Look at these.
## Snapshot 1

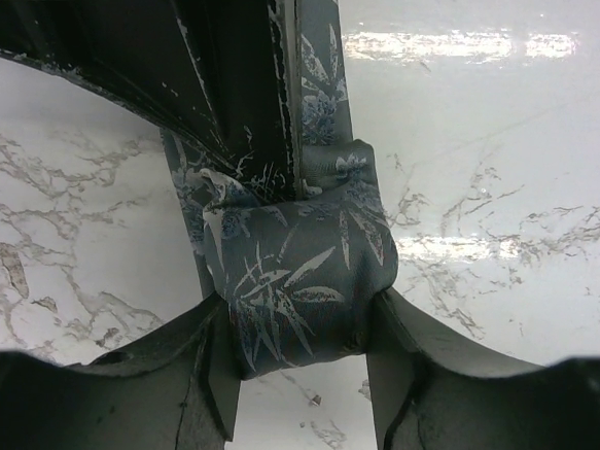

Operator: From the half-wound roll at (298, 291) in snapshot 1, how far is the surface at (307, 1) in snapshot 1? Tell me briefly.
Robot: I'd say 103 millimetres.
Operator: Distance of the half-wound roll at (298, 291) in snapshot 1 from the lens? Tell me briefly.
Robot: Roughly 119 millimetres.
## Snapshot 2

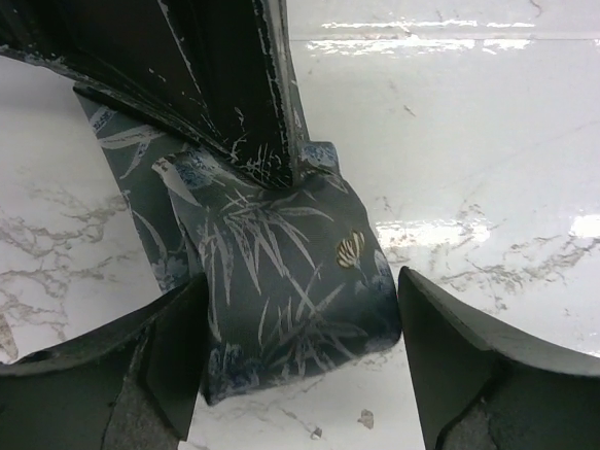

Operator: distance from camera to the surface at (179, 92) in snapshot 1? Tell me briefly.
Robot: Estimated at 116 millimetres.
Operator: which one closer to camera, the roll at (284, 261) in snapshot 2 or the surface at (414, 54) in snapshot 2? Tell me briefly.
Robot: The roll at (284, 261) in snapshot 2 is closer.
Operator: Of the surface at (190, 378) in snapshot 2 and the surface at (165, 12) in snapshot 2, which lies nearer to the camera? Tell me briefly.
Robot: The surface at (165, 12) in snapshot 2, it seems.
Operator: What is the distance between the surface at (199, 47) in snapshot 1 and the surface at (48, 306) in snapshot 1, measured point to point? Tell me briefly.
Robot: They're about 144 millimetres apart.
